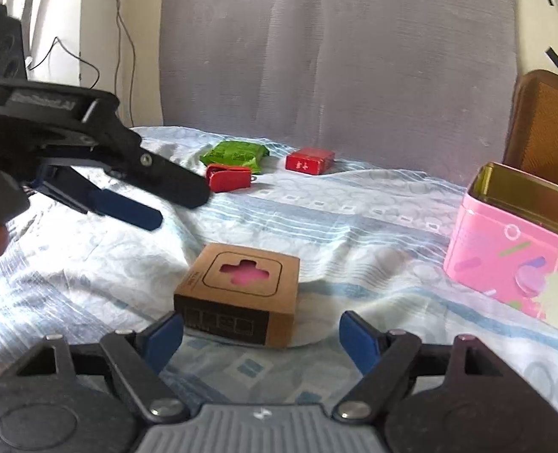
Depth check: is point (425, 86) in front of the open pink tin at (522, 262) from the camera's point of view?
No

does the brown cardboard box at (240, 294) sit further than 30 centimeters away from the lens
No

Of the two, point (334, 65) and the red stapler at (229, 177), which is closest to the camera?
red stapler at (229, 177)

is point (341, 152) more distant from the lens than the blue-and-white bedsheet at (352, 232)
Yes

